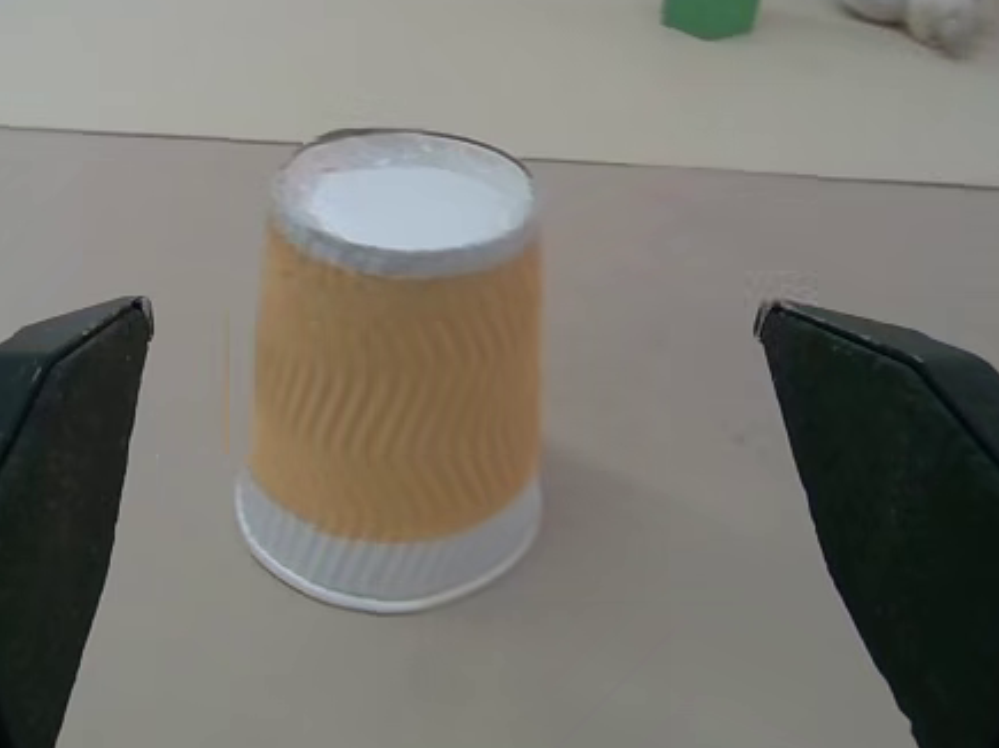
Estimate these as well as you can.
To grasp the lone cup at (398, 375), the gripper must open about 6.0 centimetres.
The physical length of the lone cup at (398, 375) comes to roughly 10.1 centimetres.
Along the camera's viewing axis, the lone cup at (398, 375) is 16.8 centimetres out.
